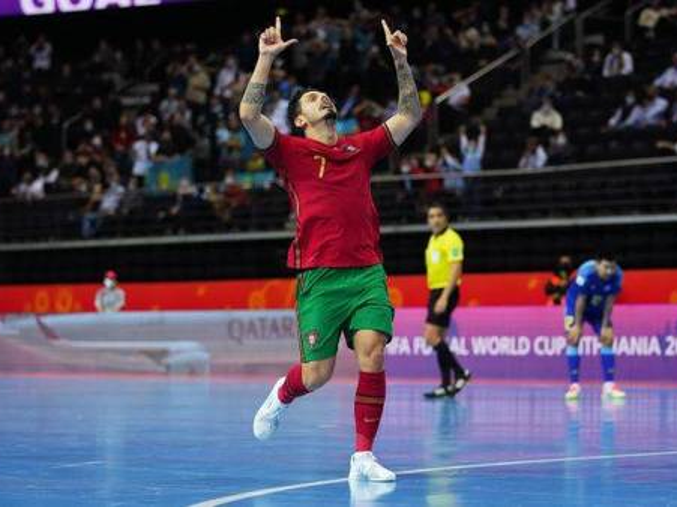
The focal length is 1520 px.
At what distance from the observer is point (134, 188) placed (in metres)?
32.3

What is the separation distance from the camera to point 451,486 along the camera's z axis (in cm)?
841

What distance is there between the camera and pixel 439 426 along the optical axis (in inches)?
528

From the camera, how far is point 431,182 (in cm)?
2742

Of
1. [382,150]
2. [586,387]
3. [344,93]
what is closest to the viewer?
[382,150]

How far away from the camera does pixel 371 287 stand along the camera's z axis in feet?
29.9

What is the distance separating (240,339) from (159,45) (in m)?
14.6

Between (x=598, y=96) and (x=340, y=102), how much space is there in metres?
6.13

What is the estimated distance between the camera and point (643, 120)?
1030 inches

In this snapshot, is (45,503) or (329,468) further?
(329,468)

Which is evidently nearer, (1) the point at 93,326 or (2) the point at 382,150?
(2) the point at 382,150

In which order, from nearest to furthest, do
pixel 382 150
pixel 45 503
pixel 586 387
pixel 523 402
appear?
pixel 45 503
pixel 382 150
pixel 523 402
pixel 586 387

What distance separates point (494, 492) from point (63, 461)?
3400 millimetres

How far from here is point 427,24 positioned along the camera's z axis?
32.1 m

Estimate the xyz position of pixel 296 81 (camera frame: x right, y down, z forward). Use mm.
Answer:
(-900, -3682, 32605)

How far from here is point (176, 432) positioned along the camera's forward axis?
12866 millimetres

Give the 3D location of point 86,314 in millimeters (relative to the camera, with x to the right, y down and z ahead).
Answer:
(-4767, 1149, 28817)

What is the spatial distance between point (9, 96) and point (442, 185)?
1514 cm

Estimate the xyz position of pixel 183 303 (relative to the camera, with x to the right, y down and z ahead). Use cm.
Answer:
(-310, 101, 3052)

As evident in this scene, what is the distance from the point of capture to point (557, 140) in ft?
88.0

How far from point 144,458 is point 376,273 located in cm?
232

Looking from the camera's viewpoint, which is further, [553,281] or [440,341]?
[553,281]

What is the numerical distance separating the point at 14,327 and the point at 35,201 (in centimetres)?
422
